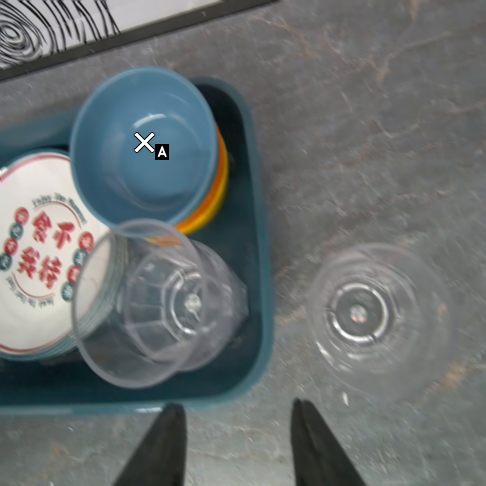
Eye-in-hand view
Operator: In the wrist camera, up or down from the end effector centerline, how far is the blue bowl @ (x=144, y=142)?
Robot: up: 37 mm
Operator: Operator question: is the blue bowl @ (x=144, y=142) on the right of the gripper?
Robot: no
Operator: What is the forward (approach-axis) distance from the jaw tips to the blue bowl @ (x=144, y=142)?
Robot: ~214 mm
